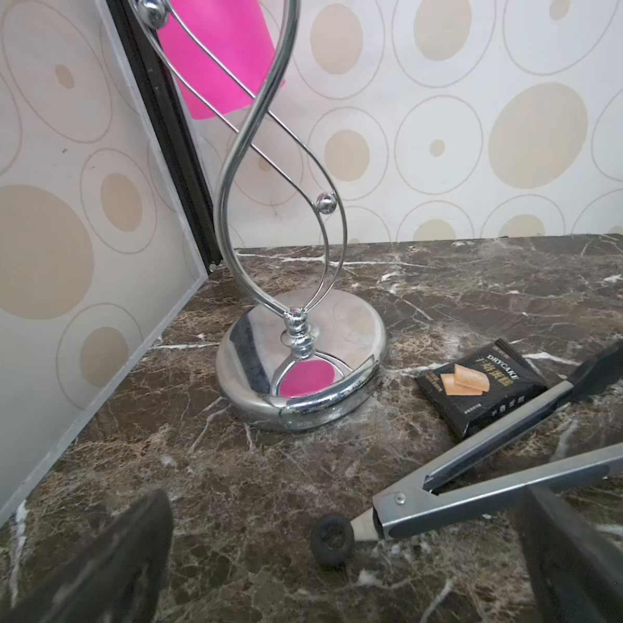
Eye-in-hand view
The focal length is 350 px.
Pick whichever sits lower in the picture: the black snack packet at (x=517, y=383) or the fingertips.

In the picture, the fingertips appear lower than the black snack packet at (x=517, y=383).

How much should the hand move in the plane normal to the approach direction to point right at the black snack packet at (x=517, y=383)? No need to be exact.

Shift 0.12 m right and 0.06 m down.

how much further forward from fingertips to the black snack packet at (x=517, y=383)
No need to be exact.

The black snack packet at (x=517, y=383): 0.13 m.

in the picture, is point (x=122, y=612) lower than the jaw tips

Yes.

